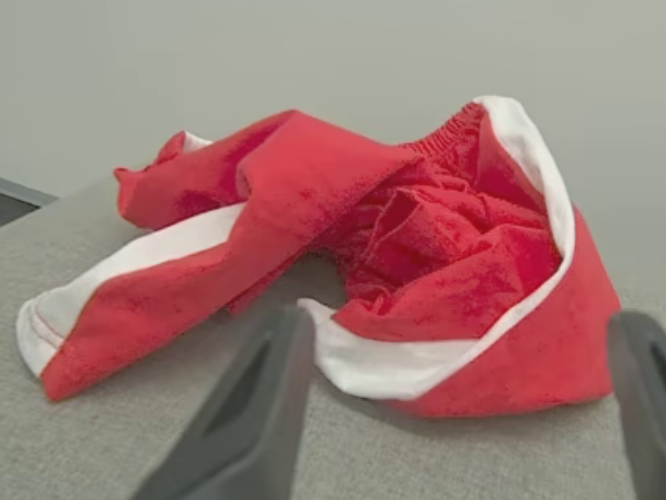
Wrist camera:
Work out how far the point at (14, 472) is from the camera's viewpoint. Answer in centimetres. 25.9cm
Tell me the distance between the camera and the point at (35, 96). Answer in centimetres. 101.0cm
What distance separates the point at (307, 80) from the camera? Answer in centimetres. 84.9cm
Tell me the distance from the viewpoint to the point at (355, 139). Answer in centimetres. 31.2cm
So how far away from us is the point at (451, 272) in this picture? Answer in centimetres. 28.2cm
Estimate the camera's range to the point at (178, 397). Answer in centimetres. 29.3cm
